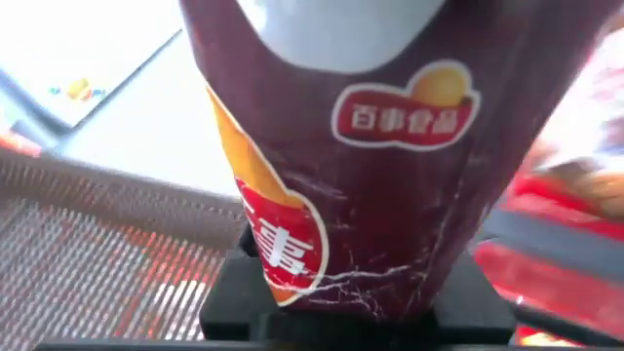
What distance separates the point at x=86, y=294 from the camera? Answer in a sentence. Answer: The distance from the camera to the point at x=86, y=294 comes out to 35.9 cm.
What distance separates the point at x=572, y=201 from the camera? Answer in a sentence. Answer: The distance from the camera to the point at x=572, y=201 comes out to 25.7 cm.
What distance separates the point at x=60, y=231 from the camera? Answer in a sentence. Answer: The distance from the camera to the point at x=60, y=231 comes out to 39.8 cm.
